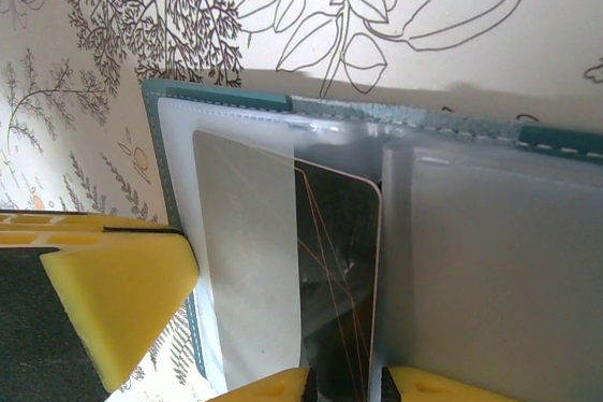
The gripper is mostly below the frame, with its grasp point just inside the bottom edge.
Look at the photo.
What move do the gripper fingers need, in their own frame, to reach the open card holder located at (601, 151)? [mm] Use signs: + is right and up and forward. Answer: [33, 57, -15]
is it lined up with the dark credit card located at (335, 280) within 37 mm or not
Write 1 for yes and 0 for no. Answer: 1
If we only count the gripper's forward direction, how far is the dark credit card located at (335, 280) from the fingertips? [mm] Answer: 5
